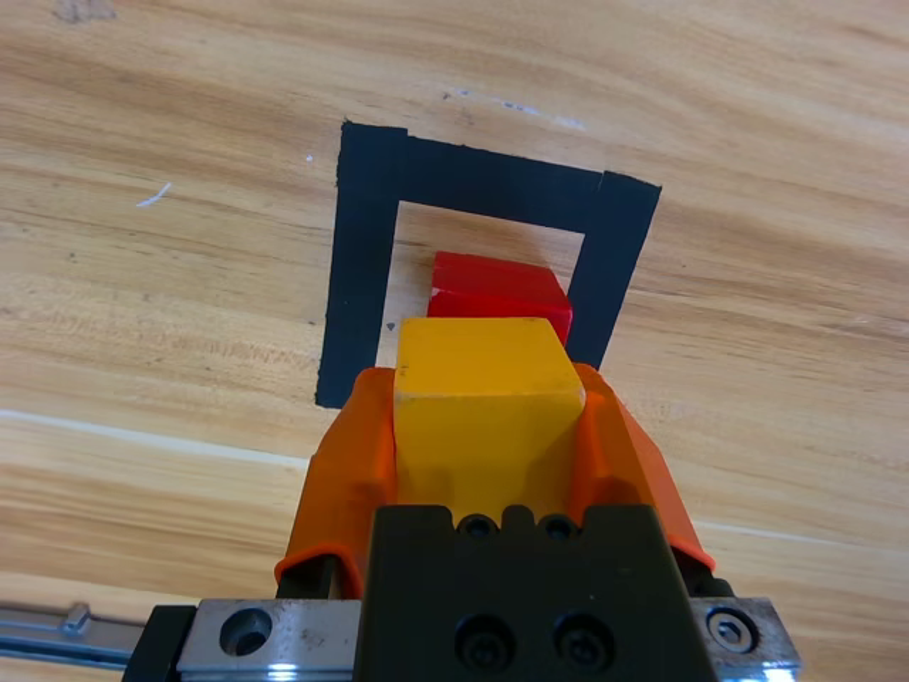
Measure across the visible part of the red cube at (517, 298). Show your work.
Physical span ≈ 4.0 cm
Opposite edges: (432, 280), (572, 310)
Apparent span = √((572 - 432)² + (310 - 280)²) = 143 px
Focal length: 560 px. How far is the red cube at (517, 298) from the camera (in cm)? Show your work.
Distance = focal length × physical span / apparent span = 560 × 4.0 / 143 = 15.7 cm
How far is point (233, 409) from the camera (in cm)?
21.6
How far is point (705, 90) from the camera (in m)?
0.165
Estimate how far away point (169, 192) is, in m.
0.180
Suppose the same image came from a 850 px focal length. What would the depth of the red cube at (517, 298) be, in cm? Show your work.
Distance = focal length × physical span / apparent span = 850 × 4.0 / 143 = 23.8 cm
